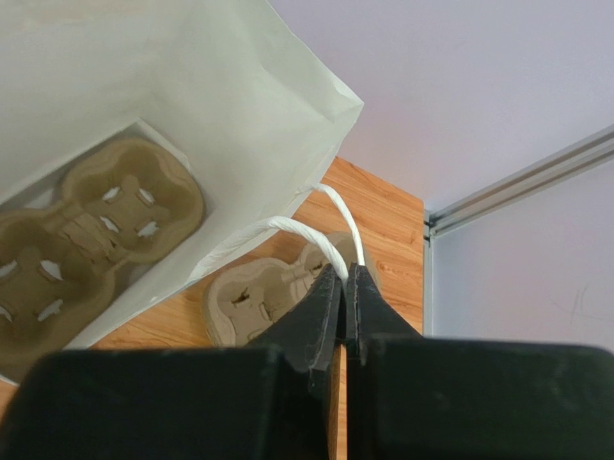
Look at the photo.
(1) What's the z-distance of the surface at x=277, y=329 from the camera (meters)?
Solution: 0.089 m
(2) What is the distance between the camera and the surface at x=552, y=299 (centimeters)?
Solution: 51.2 cm
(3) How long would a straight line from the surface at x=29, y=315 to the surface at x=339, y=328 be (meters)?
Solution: 0.336 m
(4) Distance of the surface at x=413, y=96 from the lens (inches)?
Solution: 20.0 in
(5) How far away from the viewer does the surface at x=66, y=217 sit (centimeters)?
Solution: 36.2 cm
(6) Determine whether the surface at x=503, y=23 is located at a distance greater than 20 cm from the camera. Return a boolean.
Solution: True
